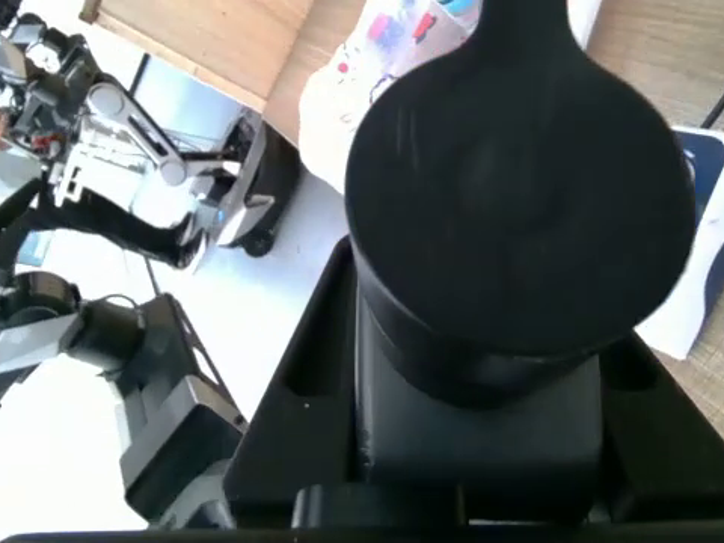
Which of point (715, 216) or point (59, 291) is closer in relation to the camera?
point (715, 216)

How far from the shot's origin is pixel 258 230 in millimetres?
1947

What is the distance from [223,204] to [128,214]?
0.855 m

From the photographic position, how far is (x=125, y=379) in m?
0.635

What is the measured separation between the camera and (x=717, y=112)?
272 mm

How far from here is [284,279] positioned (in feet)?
6.221

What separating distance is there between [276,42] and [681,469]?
82.3 cm

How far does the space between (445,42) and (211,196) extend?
1.675m

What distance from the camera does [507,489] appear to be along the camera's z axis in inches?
2.69

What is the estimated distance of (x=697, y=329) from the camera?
0.248 m

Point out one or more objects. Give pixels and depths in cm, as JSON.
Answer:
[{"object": "scanner", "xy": [721, 227], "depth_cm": 22.4}]

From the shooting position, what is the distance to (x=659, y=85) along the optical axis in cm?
31.1

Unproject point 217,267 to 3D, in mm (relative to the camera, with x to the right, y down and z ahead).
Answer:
(-674, -17, 2396)

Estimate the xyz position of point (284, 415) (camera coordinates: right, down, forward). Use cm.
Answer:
(-1.2, 2.3, 7.9)

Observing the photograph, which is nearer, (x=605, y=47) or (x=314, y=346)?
(x=314, y=346)

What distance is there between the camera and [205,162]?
186.8 cm

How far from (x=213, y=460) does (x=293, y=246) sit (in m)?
1.418

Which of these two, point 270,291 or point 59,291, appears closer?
point 59,291
